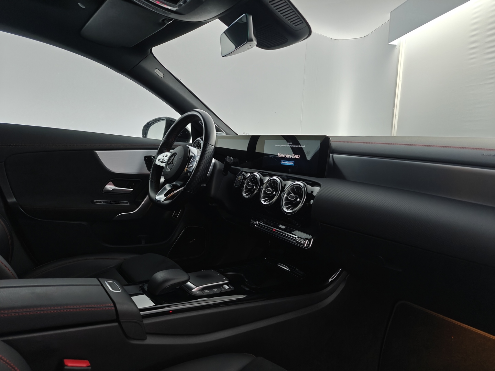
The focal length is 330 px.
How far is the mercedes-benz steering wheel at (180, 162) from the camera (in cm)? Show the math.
Edges: (200, 109), (164, 207)
Actual size ≈ 35.4 cm
Size in pixels = √((200 - 164)² + (207 - 109)²) = 104 px
Distance = focal length · actual size / size in pixels = 330 · 35.4 / 104 = 112.3 cm
